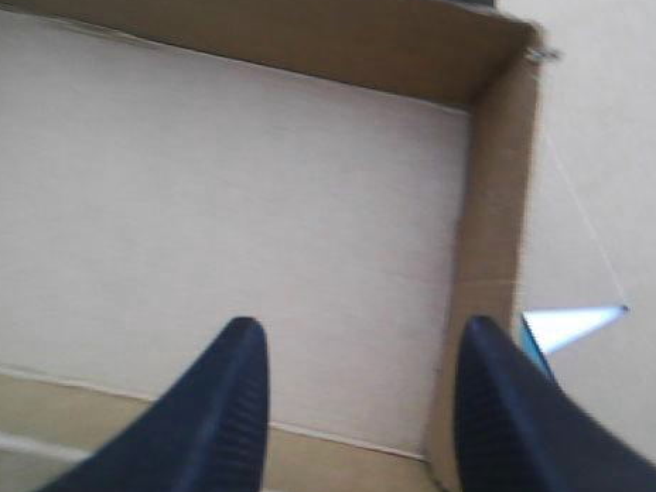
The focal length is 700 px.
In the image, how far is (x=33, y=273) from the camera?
1.170 ft

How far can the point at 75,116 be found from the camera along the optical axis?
14.30 inches

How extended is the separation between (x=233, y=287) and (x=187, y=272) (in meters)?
0.03

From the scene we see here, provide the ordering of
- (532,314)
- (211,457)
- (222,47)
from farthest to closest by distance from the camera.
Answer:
1. (532,314)
2. (222,47)
3. (211,457)

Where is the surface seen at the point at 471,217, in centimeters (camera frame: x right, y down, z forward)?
(7.3, -1.5, 35.3)

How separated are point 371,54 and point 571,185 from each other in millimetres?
190

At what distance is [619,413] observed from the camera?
1.405ft

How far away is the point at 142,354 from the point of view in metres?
0.36

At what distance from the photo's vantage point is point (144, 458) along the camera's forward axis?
0.08 meters

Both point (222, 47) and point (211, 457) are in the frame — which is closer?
point (211, 457)

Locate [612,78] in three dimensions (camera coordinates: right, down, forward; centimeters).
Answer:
(19.4, -11.4, 46.4)

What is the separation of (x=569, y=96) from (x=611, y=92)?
0.03 metres

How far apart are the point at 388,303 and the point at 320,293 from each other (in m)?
0.04

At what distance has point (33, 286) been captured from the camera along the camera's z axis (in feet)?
1.17

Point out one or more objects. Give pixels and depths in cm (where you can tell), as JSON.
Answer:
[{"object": "tray floor", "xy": [184, 190], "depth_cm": 36.4}, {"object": "upright side wall", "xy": [498, 204]}]

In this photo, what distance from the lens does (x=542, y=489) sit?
74 millimetres

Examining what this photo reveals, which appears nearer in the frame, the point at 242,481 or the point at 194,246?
the point at 242,481

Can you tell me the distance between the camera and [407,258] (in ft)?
1.21
